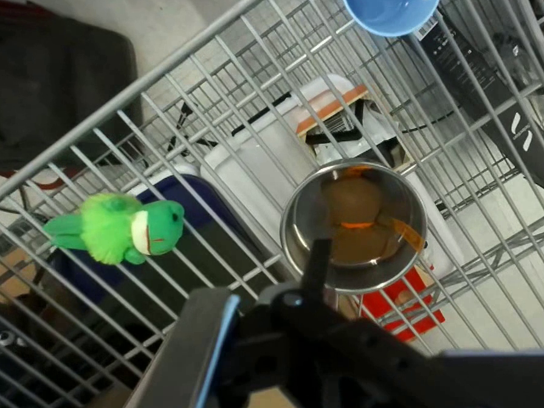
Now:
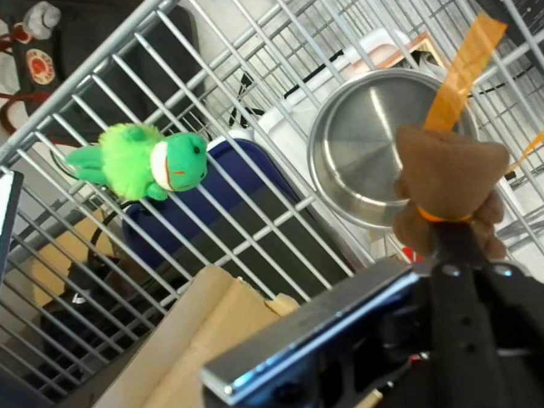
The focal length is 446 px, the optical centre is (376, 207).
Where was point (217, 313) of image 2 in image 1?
hidden
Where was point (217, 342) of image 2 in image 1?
hidden
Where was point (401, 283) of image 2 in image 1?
moved
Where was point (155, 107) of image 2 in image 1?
[92, 134]
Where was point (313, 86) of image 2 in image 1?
[259, 127]
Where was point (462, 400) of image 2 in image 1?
on the gripper
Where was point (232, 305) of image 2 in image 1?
hidden
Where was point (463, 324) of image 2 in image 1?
on the gripper
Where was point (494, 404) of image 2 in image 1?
on the gripper
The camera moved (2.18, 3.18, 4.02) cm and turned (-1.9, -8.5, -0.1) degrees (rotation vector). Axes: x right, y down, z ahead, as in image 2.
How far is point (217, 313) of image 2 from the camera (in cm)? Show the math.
In image 1: hidden, so can't triangulate
Depth ≈ 31.0 cm
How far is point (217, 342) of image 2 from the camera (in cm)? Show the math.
In image 1: hidden, so can't triangulate
Depth ≈ 30.0 cm
